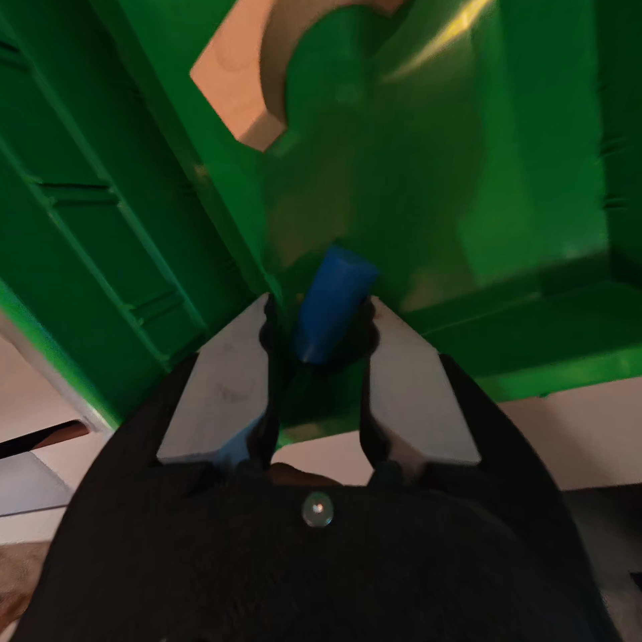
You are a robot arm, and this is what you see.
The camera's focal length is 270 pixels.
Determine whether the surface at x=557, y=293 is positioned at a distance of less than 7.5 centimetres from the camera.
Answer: no
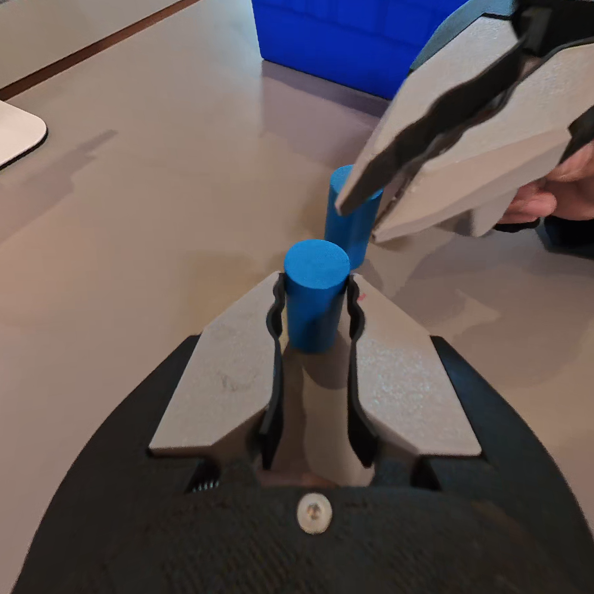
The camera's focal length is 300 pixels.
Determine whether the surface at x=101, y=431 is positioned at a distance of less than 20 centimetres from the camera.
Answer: yes
